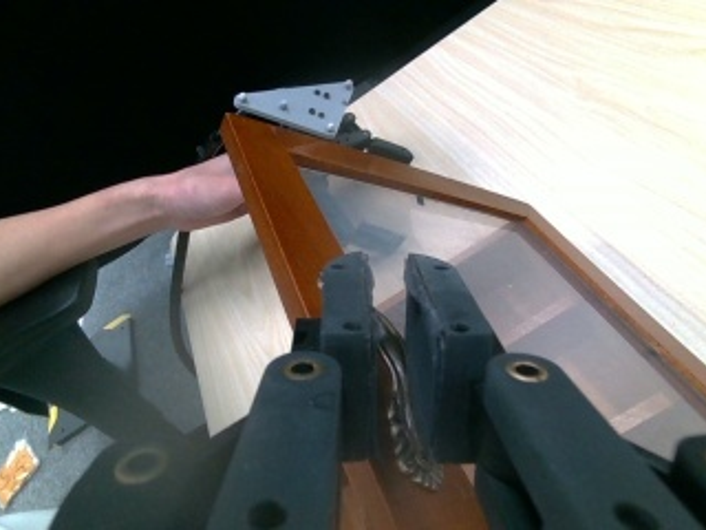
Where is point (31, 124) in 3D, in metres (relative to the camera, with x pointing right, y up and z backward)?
(-0.435, 0.190, -0.636)

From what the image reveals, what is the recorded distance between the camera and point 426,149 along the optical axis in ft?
1.511

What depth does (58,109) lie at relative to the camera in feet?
2.071

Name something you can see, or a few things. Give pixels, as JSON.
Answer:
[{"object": "glass-paned lid", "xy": [495, 290]}]

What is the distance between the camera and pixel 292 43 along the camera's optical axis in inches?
25.75

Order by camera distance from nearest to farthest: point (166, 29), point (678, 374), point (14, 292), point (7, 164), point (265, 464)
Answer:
1. point (265, 464)
2. point (678, 374)
3. point (14, 292)
4. point (166, 29)
5. point (7, 164)

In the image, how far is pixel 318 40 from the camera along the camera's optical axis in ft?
2.166

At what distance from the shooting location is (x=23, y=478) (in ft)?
4.847

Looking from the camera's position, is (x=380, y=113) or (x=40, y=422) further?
(x=40, y=422)

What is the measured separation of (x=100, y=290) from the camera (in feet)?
6.286

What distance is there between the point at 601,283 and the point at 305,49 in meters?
0.537

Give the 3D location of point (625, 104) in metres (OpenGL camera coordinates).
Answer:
(0.219, 0.129, -0.387)

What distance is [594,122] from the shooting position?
1.281 ft

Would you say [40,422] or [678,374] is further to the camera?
[40,422]

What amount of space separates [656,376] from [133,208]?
38.0 cm

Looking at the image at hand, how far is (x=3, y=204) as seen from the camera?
0.696 m

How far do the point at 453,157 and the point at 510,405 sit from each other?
15.66 inches

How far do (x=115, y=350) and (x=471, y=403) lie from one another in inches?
71.43
